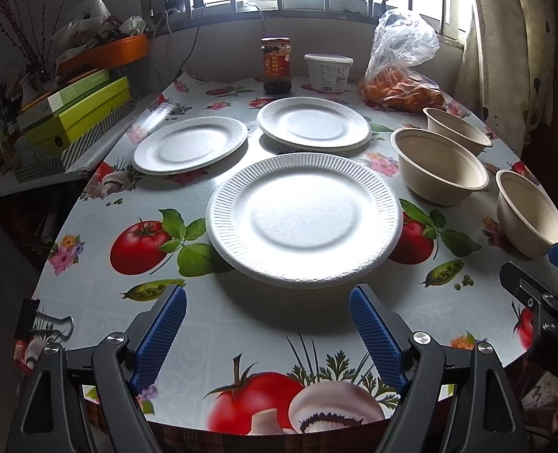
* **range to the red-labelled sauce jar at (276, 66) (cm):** 46.6
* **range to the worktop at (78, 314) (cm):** 15.5
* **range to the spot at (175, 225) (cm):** 22.9
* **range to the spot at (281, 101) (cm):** 39.7
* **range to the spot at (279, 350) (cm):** 14.7
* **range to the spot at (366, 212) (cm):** 21.9
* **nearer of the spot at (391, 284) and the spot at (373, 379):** spot at (373, 379)
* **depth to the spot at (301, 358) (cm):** 14.3
